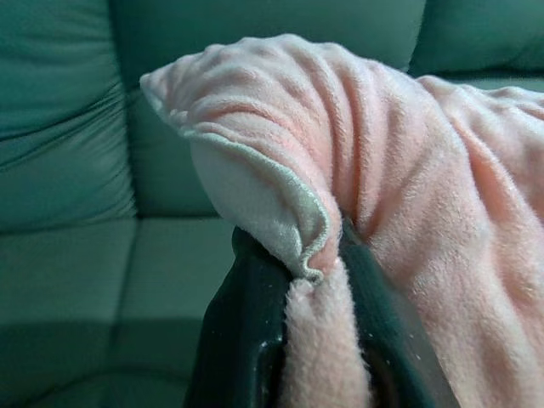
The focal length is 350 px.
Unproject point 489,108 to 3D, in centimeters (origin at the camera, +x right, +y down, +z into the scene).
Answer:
(7.6, -3.4, 12.3)

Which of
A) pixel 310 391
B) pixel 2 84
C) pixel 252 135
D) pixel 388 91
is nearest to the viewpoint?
pixel 310 391

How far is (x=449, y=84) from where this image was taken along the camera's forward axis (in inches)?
5.23

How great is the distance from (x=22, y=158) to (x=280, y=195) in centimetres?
62.9

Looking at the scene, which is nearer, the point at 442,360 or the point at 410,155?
the point at 442,360

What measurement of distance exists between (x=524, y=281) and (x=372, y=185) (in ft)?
0.135

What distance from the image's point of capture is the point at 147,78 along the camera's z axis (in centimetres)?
17.7

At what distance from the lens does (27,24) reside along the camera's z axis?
1.551 ft

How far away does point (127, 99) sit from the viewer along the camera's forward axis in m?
0.618

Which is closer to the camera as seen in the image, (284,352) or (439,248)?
(284,352)

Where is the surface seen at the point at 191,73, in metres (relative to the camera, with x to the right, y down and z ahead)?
(-0.033, -0.051, 0.134)

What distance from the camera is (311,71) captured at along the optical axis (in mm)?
110

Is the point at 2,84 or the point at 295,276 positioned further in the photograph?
the point at 2,84

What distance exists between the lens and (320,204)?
0.213 feet

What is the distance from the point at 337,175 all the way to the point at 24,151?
615mm

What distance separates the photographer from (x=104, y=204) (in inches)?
24.71

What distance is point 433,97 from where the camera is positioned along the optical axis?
12.3 cm

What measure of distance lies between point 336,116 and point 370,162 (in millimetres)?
17

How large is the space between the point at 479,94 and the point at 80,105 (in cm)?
59.9

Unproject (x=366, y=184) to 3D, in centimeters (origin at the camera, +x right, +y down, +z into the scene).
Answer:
(2.5, -0.5, 9.5)

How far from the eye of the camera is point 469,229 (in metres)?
0.084

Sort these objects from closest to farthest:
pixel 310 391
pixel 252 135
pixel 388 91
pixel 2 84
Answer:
1. pixel 310 391
2. pixel 252 135
3. pixel 388 91
4. pixel 2 84

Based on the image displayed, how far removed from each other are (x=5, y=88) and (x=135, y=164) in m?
0.214
